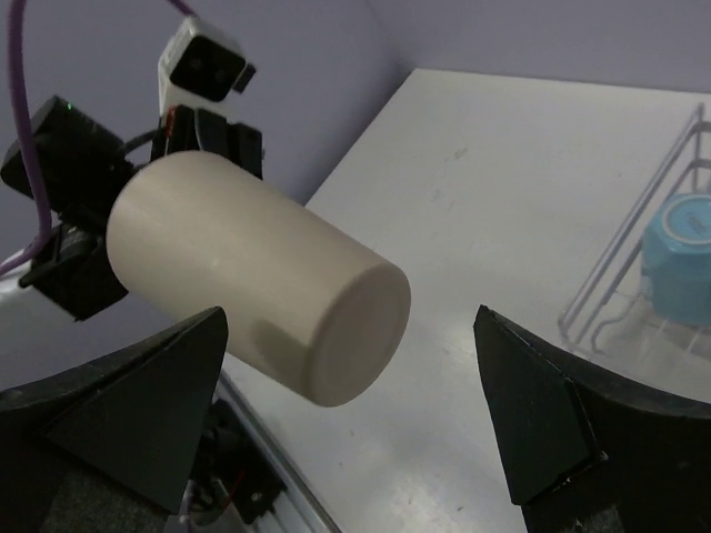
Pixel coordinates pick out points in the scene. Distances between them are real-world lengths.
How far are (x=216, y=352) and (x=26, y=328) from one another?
0.313m

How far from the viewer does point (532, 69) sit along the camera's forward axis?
709mm

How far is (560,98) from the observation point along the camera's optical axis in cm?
66.9

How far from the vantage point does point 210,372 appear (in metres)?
0.136

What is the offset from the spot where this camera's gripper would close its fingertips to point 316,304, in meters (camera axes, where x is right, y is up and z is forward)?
(-0.012, 0.004, 0.009)

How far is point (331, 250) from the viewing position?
17.3cm

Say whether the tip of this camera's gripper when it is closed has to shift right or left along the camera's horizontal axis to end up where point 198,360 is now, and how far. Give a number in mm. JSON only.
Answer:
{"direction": "left", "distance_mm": 43}

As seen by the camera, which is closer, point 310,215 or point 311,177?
point 310,215

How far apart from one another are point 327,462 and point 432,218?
15.04 inches

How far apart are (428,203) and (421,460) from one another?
1.250ft

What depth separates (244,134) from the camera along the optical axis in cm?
30.3

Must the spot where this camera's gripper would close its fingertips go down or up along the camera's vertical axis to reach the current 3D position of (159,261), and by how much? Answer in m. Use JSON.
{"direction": "up", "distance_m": 0.020}

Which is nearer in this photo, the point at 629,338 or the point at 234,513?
the point at 629,338

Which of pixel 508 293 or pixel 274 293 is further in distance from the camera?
pixel 508 293

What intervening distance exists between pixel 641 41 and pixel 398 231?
1.344 feet

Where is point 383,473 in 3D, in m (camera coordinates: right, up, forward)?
(0.023, -0.250, 0.518)

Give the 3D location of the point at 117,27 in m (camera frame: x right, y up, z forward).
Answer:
(-0.347, 0.333, 0.606)

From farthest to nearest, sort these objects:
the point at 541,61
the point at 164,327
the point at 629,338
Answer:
1. the point at 164,327
2. the point at 541,61
3. the point at 629,338

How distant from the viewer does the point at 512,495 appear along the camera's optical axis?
111mm

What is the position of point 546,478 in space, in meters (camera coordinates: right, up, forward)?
(0.038, -0.044, 0.090)

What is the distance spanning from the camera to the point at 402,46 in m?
0.883

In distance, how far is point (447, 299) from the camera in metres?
0.594

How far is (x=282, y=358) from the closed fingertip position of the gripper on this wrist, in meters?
0.035

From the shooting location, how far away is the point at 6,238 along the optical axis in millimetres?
613

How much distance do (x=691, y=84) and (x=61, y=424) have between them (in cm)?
72.3

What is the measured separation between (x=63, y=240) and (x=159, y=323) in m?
0.504

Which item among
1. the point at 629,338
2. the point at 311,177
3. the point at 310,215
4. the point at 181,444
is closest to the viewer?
the point at 181,444
